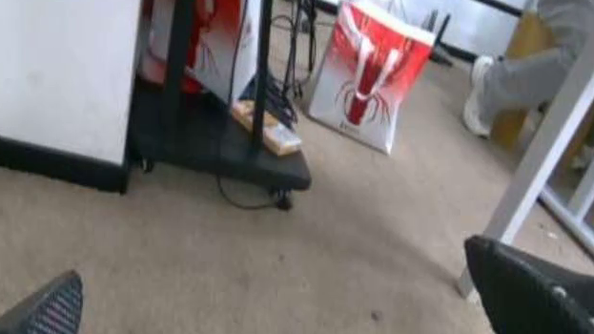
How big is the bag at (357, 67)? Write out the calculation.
Actual span ≈ 25.9 cm
Opposite edges: (325, 54), (409, 88)
Apparent span = √((409 - 325)² + (88 - 54)²) = 91 px
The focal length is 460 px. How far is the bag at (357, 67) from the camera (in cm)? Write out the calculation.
Distance from the camera = focal length × actual span / apparent span = 460 × 25.9 / 91 = 130.9 cm
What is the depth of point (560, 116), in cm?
83.4
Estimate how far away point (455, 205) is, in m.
1.359
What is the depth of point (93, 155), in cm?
86.8
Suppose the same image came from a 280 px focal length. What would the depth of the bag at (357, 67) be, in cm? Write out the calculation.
Distance from the camera = focal length × actual span / apparent span = 280 × 25.9 / 91 = 79.7 cm
